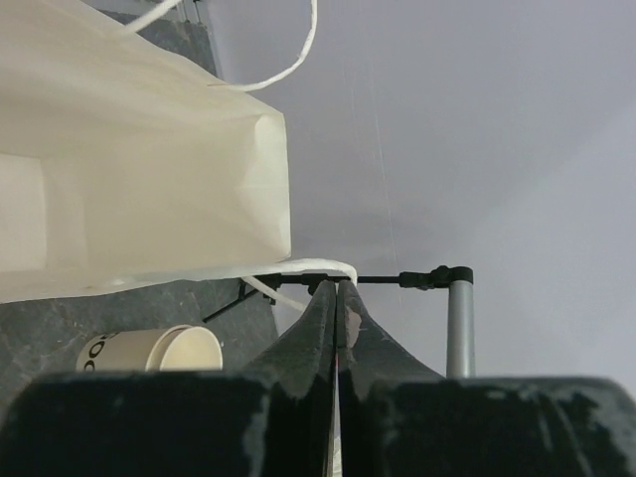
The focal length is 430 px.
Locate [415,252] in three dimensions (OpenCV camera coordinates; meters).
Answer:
(0.159, 0.024, 0.690)

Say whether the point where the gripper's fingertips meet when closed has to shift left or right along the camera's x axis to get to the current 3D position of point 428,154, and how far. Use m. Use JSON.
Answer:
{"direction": "right", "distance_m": 0.159}

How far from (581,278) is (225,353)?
54.7cm

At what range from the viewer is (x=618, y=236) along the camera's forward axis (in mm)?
567

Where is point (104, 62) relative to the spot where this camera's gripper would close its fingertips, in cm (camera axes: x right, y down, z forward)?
(-11.5, -10.9, 7.4)

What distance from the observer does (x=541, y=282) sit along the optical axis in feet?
2.06

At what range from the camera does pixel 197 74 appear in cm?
24.8

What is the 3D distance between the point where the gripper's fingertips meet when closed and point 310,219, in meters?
0.59

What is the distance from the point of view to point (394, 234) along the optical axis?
0.69 meters

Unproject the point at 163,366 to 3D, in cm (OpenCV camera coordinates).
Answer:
(-13.9, 11.5, 39.4)

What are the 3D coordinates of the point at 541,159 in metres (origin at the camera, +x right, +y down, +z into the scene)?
(0.308, -0.109, 0.575)

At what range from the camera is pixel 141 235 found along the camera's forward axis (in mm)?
381

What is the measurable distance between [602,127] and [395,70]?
0.29 metres

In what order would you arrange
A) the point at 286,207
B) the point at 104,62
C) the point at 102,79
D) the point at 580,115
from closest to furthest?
the point at 104,62, the point at 102,79, the point at 286,207, the point at 580,115

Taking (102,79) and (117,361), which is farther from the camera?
(117,361)

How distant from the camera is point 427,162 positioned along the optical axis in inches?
25.02

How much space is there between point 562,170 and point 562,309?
213 millimetres

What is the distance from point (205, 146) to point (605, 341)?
0.63 meters

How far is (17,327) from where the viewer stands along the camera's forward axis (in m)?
0.41

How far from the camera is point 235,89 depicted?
27.6cm

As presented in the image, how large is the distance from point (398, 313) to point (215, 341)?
0.38 m

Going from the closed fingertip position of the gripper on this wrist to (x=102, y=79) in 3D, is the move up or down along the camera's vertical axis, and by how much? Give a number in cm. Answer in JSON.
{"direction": "up", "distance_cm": 10.8}

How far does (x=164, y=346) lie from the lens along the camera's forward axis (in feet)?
1.32

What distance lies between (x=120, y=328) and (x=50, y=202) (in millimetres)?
160

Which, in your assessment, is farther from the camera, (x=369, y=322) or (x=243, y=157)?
(x=243, y=157)

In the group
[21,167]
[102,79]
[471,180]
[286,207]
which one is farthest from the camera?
[471,180]

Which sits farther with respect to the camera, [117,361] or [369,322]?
[117,361]
